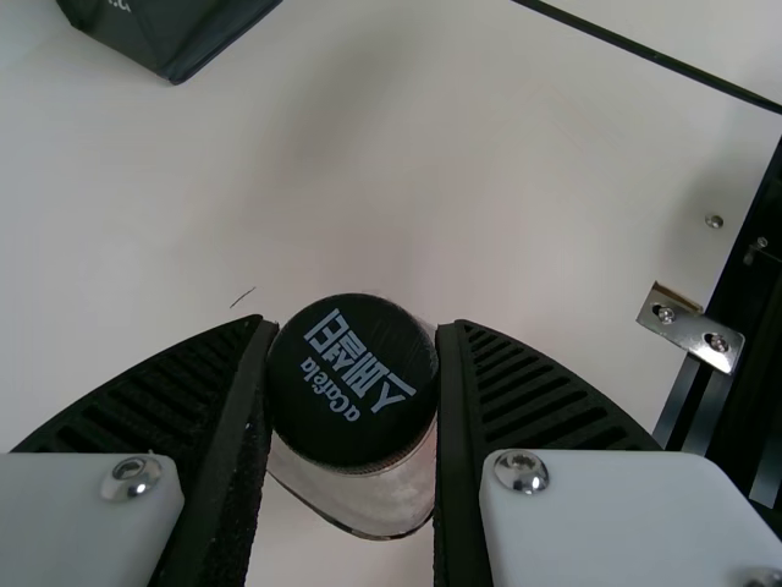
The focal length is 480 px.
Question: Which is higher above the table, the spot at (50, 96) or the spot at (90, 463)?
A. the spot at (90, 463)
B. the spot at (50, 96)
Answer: A

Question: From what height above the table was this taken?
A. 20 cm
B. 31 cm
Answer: B

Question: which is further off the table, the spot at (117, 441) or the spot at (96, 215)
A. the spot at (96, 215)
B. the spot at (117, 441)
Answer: B

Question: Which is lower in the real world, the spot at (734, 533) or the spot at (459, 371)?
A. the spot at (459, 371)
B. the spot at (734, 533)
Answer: A

